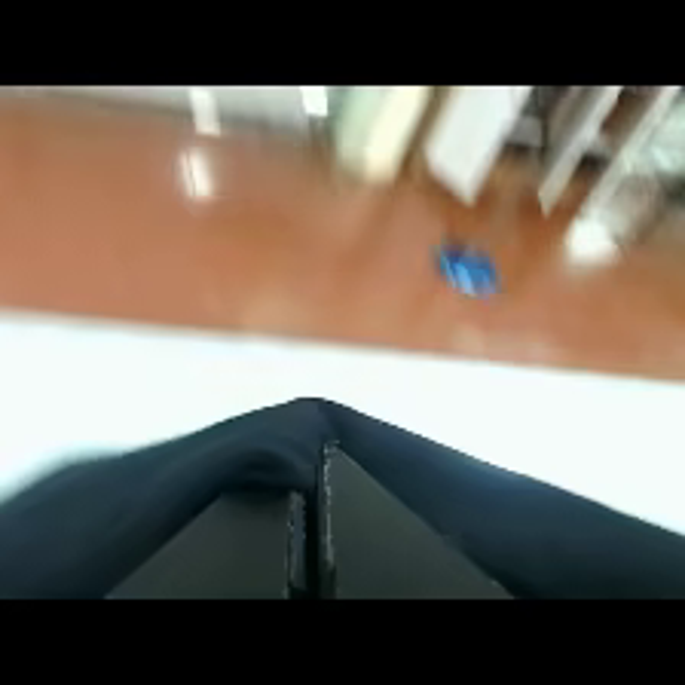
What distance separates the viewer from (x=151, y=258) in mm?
824

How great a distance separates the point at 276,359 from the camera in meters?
0.788

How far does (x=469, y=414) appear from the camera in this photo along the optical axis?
0.833 m

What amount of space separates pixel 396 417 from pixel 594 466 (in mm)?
249

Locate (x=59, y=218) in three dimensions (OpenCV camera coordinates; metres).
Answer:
(-0.289, -0.151, 0.817)

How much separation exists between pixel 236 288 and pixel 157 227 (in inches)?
4.86

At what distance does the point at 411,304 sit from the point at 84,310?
0.402 meters

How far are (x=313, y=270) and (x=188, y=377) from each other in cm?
25.3

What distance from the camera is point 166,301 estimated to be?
790 millimetres

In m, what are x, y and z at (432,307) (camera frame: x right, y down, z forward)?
(0.145, -0.061, 0.943)

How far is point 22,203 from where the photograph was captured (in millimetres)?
814

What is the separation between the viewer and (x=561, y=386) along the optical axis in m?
0.924

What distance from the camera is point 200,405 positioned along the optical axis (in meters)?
0.710

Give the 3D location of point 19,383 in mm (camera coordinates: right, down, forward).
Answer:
(-268, 26, 658)

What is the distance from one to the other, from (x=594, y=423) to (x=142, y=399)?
0.545 metres

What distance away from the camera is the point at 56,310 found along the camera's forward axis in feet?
2.391

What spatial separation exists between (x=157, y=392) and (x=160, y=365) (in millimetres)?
36

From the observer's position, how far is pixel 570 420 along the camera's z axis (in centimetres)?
88.6
